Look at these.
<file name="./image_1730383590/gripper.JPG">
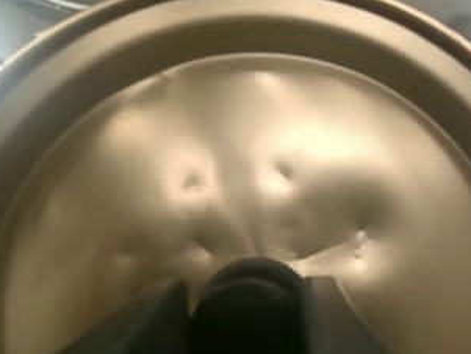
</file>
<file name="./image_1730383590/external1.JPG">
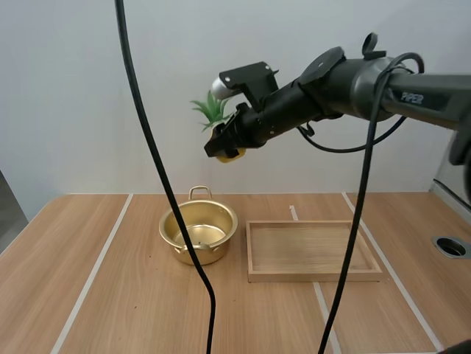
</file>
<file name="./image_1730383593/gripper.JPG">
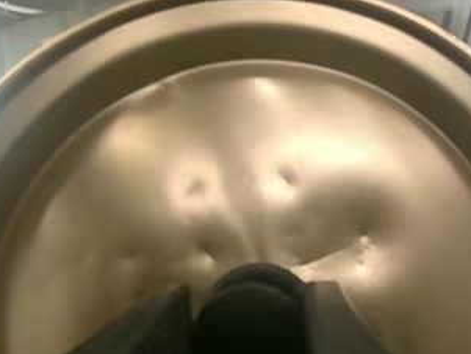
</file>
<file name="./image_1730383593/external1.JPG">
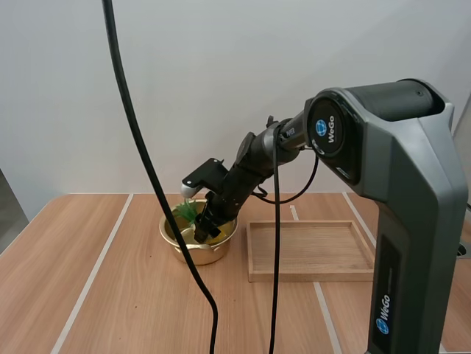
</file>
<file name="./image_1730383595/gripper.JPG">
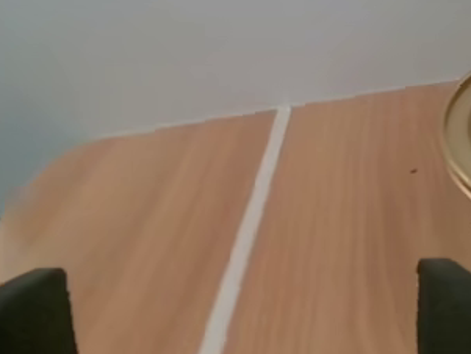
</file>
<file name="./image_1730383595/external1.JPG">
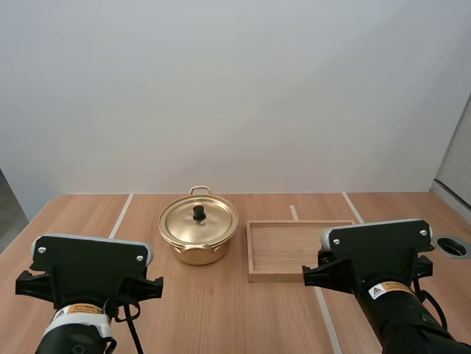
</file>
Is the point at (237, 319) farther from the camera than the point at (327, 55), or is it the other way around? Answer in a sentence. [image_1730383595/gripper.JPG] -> Looking at the point at (237, 319) and the point at (327, 55), the one further back is the point at (327, 55).
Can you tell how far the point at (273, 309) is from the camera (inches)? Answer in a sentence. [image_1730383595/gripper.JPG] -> The picture puts the point at (273, 309) at a depth of 12.8 inches.
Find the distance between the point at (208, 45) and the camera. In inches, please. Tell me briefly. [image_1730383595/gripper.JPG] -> The point at (208, 45) sits 19.5 inches from the camera.
